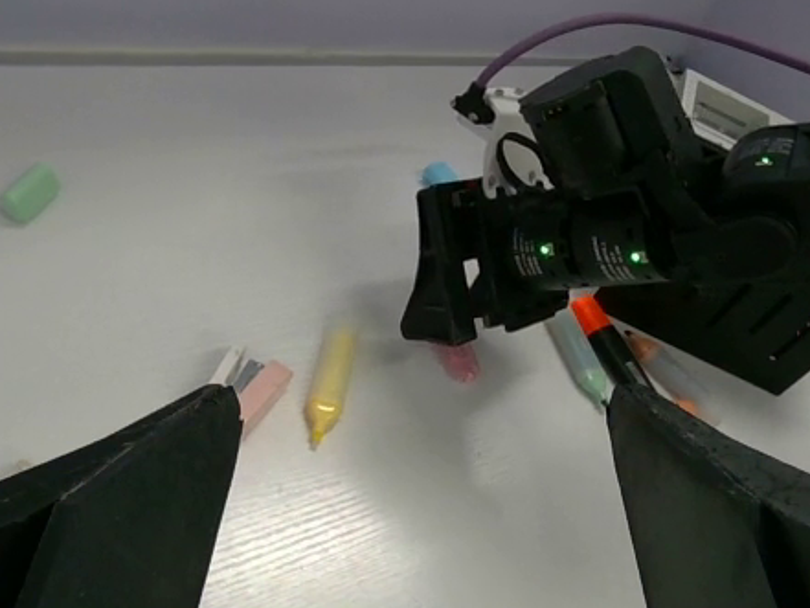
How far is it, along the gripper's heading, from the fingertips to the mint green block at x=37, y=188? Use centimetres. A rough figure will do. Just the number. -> 30
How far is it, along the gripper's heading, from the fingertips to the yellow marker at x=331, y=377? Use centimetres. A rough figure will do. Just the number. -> 19
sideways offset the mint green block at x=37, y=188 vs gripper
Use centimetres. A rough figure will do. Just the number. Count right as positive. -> -27
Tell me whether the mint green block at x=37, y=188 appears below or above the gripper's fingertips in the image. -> above
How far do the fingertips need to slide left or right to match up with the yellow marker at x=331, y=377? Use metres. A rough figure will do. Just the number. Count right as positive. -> -0.07
